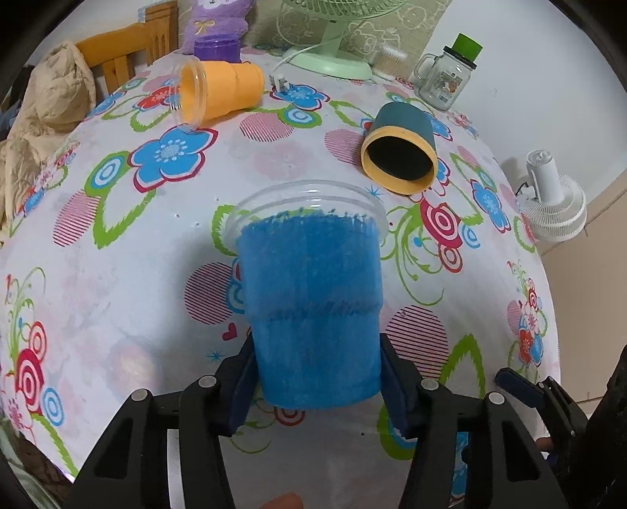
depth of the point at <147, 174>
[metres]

0.15m

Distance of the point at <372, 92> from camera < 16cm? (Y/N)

N

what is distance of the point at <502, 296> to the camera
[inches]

7in

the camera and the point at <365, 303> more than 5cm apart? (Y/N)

Y

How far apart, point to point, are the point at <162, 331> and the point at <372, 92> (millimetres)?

419mm

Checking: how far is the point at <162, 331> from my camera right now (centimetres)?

12cm

